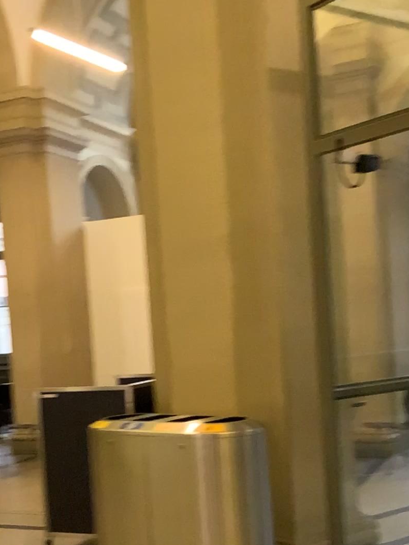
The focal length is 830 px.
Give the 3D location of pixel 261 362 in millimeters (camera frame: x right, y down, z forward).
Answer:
(343, 539, 4976)

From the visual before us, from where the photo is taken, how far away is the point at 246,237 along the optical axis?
16.4 feet

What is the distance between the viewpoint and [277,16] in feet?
16.5

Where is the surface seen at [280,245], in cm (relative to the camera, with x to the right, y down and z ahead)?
(45, -15, 492)

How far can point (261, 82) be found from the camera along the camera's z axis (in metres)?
5.00

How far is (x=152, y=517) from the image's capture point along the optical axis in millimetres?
4491

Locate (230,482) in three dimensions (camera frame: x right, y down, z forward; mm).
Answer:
(139, 1104, 4290)

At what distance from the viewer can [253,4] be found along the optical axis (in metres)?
5.08

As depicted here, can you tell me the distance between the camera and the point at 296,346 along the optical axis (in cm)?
478

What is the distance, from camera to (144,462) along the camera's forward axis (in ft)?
14.9

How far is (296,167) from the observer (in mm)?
4860

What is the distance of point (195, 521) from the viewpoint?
4.28 m
